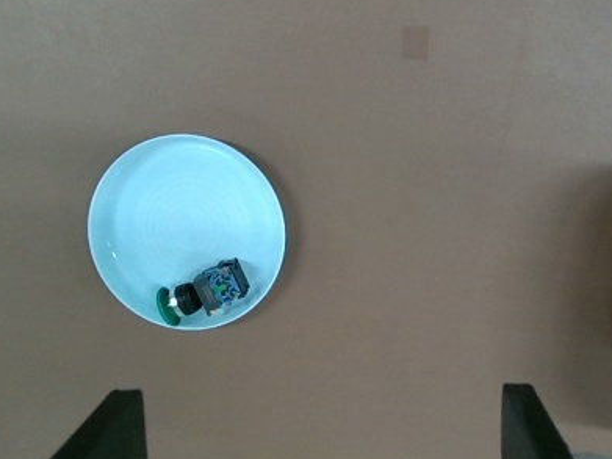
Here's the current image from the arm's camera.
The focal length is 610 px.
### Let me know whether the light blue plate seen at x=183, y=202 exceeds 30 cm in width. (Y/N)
N

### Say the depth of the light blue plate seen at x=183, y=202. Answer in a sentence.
Seen from the camera, the light blue plate seen at x=183, y=202 lies at a depth of 57.3 cm.

